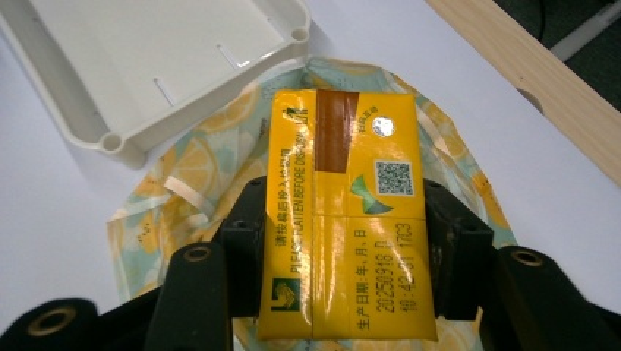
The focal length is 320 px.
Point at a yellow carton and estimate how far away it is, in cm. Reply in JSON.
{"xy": [347, 285], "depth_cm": 7.5}
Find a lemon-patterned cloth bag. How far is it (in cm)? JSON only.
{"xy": [172, 215], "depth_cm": 19.1}
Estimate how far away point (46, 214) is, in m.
0.243
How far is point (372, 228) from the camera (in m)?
0.080
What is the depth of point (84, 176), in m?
0.253
